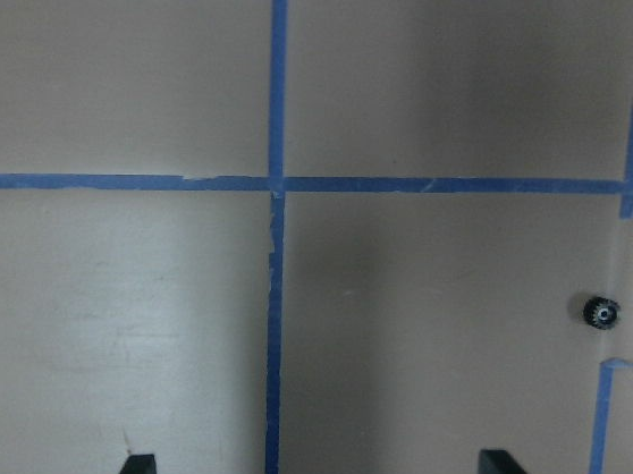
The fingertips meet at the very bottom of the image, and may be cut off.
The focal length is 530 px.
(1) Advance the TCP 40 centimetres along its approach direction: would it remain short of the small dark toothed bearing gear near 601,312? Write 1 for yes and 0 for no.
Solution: 0
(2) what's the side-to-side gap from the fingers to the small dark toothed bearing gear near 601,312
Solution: right: 8.6 inches
